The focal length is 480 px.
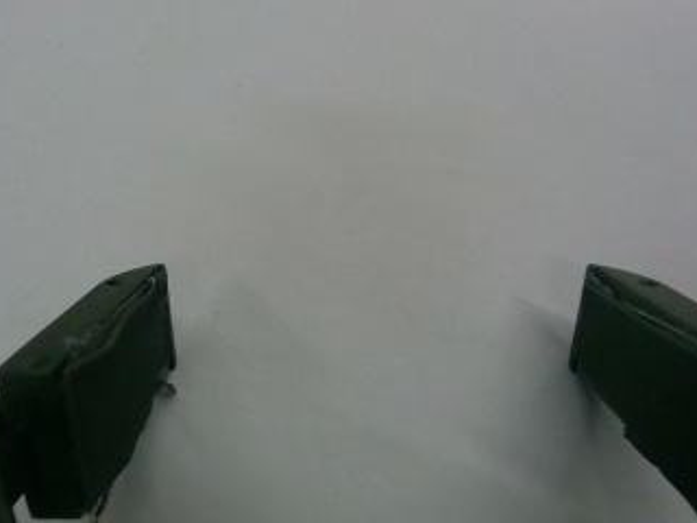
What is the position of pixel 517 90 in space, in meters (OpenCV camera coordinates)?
(0.051, -0.051, 0.144)

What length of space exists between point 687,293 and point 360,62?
108mm

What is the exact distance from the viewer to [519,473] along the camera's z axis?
0.303ft

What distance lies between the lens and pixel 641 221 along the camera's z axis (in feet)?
0.405

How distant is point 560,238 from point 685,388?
0.059m

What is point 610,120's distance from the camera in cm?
14.0

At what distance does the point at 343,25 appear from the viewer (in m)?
0.155

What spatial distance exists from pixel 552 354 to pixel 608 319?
0.028 m

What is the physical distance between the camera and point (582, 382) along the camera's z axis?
0.334 feet

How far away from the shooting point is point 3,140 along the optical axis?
0.418 feet

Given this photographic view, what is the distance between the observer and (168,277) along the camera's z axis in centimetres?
10.9

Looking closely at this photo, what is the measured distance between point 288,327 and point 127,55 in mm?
105

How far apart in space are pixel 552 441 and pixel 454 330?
0.029m

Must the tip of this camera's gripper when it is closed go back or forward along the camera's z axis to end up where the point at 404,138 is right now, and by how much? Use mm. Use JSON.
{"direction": "forward", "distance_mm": 19}

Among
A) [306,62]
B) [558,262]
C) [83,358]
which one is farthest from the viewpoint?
[306,62]

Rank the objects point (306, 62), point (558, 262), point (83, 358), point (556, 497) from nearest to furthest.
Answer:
point (83, 358) → point (556, 497) → point (558, 262) → point (306, 62)

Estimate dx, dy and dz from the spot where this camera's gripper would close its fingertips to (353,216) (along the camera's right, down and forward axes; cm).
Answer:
(-0.4, -1.8, 0.6)

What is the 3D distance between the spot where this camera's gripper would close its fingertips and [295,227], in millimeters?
24

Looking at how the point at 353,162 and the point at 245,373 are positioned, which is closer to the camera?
the point at 245,373

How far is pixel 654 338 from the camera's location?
2.74 inches

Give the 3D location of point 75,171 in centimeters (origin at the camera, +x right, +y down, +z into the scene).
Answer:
(-7.3, -2.4, 12.3)

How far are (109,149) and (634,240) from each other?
0.457 ft

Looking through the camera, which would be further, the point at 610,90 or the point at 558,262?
the point at 610,90

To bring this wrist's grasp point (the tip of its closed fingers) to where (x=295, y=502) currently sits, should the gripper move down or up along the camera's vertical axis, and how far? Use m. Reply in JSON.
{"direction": "down", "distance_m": 0.038}

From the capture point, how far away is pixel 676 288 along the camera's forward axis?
0.114m

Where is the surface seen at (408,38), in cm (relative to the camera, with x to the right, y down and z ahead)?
(1.9, -7.2, 15.3)

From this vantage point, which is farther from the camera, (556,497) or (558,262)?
(558,262)
